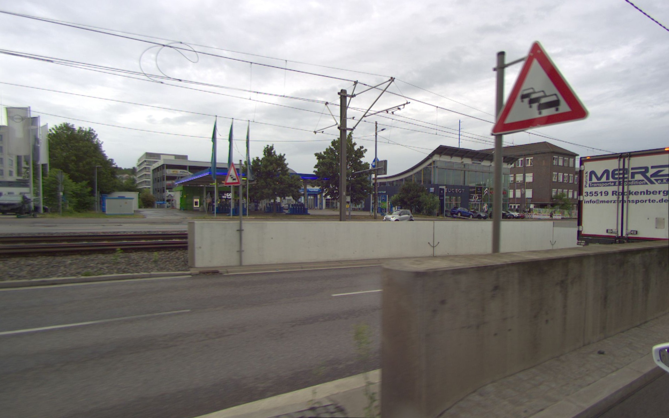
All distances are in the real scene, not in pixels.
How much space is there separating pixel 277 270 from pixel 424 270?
4.89 metres

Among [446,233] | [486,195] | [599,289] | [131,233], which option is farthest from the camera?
[486,195]

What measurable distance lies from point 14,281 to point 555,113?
1060 centimetres

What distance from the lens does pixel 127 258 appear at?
9900mm

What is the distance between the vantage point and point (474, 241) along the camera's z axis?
56.6 feet

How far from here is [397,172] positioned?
67.2 meters

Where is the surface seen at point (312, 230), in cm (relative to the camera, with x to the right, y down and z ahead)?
(-90, 67, 1247)

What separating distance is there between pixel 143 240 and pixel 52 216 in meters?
19.6

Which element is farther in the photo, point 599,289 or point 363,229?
point 363,229

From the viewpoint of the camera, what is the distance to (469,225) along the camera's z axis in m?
17.0

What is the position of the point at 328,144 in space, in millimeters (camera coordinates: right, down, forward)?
(-1085, -7990, 42543)

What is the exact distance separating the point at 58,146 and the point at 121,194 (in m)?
9.07

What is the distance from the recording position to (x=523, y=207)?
6769cm

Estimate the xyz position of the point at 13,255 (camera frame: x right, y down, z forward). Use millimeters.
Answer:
(-8872, 1150, 9418)

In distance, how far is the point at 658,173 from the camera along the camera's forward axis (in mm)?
10006

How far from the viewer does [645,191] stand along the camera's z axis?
33.6 ft

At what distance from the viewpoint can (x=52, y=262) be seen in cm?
893

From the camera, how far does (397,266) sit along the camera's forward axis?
450 inches

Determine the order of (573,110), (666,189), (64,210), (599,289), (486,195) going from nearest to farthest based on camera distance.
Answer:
1. (573,110)
2. (599,289)
3. (666,189)
4. (64,210)
5. (486,195)

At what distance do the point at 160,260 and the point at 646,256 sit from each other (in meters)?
10.8

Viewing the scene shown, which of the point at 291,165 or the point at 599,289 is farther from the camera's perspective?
the point at 291,165

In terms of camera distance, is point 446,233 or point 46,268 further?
point 446,233

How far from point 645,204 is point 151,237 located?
1717 cm
